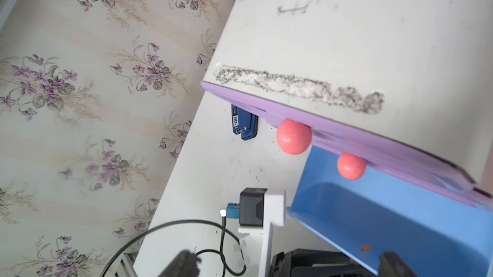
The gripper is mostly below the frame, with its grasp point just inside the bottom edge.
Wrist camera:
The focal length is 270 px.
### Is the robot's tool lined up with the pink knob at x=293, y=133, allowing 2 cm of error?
yes

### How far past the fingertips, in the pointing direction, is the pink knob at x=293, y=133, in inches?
3.4 in

